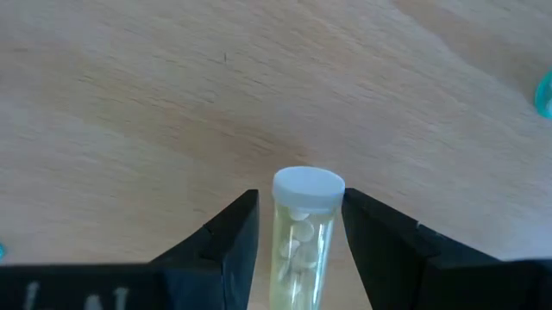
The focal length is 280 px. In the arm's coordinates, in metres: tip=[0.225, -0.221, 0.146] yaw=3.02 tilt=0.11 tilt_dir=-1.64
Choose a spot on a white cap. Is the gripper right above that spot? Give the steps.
White cap: pixel (308, 183)
Going straight down, the gripper lands at: (302, 202)
Offset right in the image ~ 0.001 m
Offset up in the image ~ 0.007 m
Image right, in the arm's axes = (cos(yaw), sin(yaw)) = (cos(3.02), sin(3.02)) = (-0.993, 0.121)
Image up, in the arm's axes = (-sin(yaw), cos(yaw)) = (-0.121, -0.993)
Move = offset right * image right + offset up * image up = 0.001 * (-0.993, 0.121) + 0.007 * (-0.121, -0.993) = (-0.002, -0.007) m
Target = tip + move = (0.225, -0.221) + (-0.002, -0.007) = (0.223, -0.228) m
Distance to move = sqrt((-0.002)**2 + (-0.007)**2) = 0.007 m
Lined up (within 0.02 m)? 0.007 < 0.02, so yes
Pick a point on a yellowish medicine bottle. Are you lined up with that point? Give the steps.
Yellowish medicine bottle: pixel (304, 228)
Going straight down, the gripper lands at: (302, 202)
Offset right in the image ~ 0.000 m
Offset up in the image ~ -0.009 m
Image right, in the arm's axes = (cos(yaw), sin(yaw)) = (cos(3.02), sin(3.02)) = (-0.993, 0.121)
Image up, in the arm's axes = (-sin(yaw), cos(yaw)) = (-0.121, -0.993)
Move = offset right * image right + offset up * image up = 0.000 * (-0.993, 0.121) + (-0.009) * (-0.121, -0.993) = (0.001, 0.009) m
Target = tip + move = (0.225, -0.221) + (0.001, 0.009) = (0.226, -0.212) m
Distance to move = sqrt(0.001**2 + 0.009**2) = 0.009 m
Lined up (within 0.02 m)? 0.009 < 0.02, so yes
